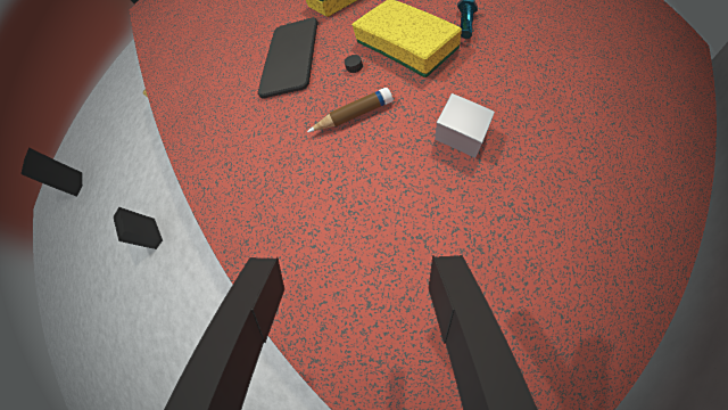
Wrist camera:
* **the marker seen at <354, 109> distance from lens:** 10 inches
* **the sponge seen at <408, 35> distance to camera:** 10 inches
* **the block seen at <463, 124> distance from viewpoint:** 9 inches
